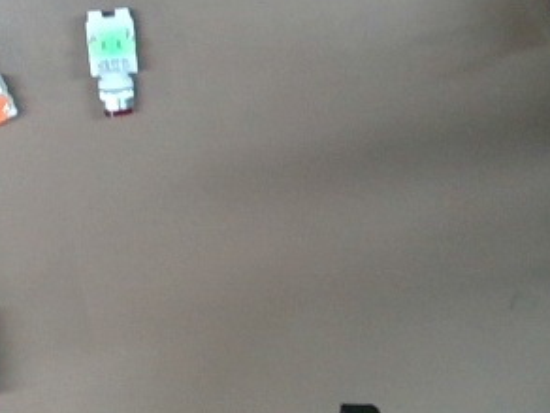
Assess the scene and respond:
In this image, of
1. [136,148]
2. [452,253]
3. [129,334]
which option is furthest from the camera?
[452,253]

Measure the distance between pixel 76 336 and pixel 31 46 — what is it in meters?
0.26

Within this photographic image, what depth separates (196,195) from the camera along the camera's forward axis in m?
0.62

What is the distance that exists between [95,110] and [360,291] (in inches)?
11.35

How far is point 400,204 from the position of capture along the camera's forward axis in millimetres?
668

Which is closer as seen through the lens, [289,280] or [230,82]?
[230,82]

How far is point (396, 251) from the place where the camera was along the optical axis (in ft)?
2.23

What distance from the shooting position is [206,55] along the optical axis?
595mm

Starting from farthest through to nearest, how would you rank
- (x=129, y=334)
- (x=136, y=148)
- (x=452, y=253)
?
1. (x=452, y=253)
2. (x=129, y=334)
3. (x=136, y=148)

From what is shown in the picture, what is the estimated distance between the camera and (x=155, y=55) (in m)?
0.59

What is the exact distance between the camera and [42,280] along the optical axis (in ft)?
2.02

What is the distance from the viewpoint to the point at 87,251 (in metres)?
0.62

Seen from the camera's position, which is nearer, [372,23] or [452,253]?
[372,23]

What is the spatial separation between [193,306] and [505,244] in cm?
29.0

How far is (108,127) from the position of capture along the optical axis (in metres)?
0.59

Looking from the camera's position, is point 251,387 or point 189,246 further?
point 251,387

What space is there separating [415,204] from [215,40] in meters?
0.23

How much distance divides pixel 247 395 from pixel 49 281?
0.693ft

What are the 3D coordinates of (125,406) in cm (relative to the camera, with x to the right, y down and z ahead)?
(-13.7, 18.2, 66.3)

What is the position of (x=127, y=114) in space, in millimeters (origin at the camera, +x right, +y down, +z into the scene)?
(-121, -76, 587)

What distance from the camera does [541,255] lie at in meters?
0.71

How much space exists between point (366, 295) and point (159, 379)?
203mm

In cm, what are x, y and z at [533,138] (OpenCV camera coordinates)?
(22.6, -6.1, 67.9)
